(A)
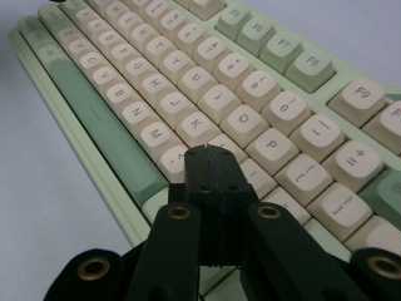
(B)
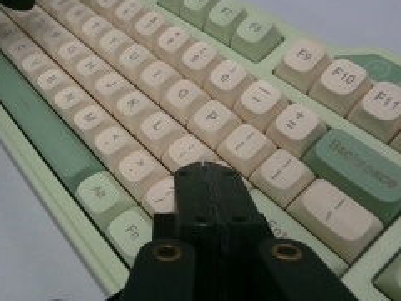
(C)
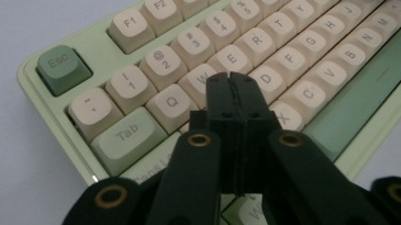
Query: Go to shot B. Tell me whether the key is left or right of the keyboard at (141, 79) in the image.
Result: right
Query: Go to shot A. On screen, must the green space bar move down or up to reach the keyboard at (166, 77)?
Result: up
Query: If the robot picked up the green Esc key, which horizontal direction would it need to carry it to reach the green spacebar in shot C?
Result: right
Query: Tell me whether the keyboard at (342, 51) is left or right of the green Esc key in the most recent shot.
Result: right
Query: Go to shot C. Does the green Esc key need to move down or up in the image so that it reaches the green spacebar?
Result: down
